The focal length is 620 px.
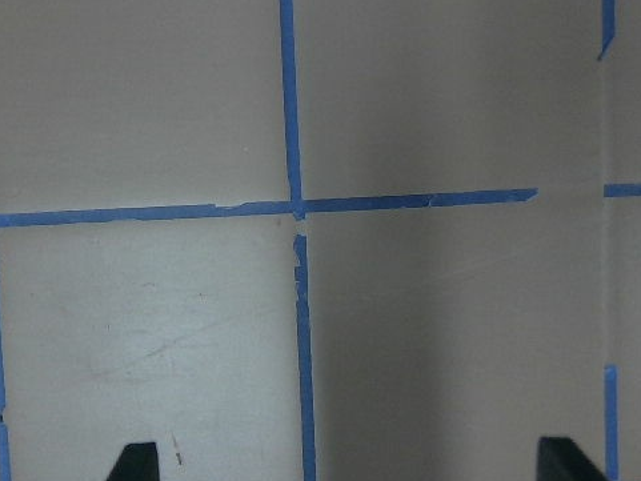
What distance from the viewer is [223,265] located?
1.553 ft

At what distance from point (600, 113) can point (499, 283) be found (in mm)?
150

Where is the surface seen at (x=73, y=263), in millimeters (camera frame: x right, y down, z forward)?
(-190, 17, 468)

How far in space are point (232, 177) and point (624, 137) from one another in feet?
0.989

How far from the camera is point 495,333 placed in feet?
1.599

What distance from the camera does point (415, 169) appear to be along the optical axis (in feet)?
1.554

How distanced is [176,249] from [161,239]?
0.014 meters

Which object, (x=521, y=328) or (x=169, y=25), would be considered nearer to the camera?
(x=169, y=25)

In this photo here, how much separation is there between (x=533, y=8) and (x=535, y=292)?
21.6cm

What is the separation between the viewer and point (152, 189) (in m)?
0.466

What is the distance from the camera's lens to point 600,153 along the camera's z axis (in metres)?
0.479

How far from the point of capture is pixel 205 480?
488mm

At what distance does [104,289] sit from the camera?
47.1cm

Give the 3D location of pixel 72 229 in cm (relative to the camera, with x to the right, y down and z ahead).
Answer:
(-19.0, -0.8, 46.6)

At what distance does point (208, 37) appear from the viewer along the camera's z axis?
18.02 inches

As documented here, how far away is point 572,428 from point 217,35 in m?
0.411

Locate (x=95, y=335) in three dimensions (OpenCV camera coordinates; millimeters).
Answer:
(-175, 73, 474)

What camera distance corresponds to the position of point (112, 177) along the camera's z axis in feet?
1.521

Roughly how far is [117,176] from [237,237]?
0.336 ft
